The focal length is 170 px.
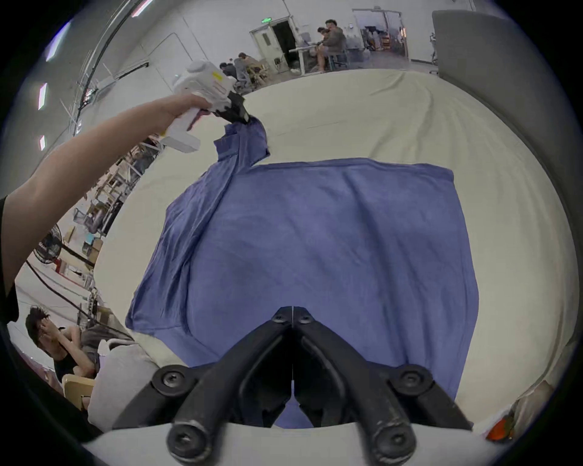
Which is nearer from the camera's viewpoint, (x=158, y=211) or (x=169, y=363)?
(x=169, y=363)

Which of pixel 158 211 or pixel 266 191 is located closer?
pixel 266 191

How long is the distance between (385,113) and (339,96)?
0.724 ft

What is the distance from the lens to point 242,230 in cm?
26.6

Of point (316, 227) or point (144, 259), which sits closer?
point (316, 227)

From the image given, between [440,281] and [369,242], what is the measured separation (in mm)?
99

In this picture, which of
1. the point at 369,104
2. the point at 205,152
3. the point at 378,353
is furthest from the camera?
the point at 205,152

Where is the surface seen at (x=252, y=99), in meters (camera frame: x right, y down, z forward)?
(-0.221, -0.765, 0.781)

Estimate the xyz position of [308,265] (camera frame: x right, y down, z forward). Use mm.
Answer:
(21, 38, 203)

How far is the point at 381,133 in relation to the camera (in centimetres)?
28.4

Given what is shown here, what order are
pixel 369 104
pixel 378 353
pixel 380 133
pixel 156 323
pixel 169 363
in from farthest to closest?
pixel 369 104 > pixel 380 133 > pixel 156 323 > pixel 169 363 > pixel 378 353

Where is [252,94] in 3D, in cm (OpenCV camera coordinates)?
(-26.0, -92.7, 89.5)

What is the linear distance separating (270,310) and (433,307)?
0.607 ft

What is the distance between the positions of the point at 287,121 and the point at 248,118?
0.369ft

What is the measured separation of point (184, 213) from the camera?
358 millimetres

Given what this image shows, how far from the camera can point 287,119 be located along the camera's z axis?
43.8 cm

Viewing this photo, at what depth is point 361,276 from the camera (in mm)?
176

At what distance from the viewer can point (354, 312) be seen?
16.0 centimetres

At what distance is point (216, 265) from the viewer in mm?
247

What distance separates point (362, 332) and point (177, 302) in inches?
10.73

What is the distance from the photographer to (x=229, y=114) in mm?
350

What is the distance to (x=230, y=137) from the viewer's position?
15.53 inches

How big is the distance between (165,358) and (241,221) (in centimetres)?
27.9
